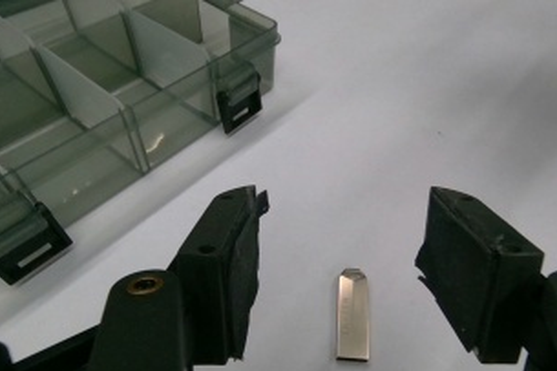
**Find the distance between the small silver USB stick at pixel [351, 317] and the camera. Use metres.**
~0.159 m

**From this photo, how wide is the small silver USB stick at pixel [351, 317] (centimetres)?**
~1.3 cm

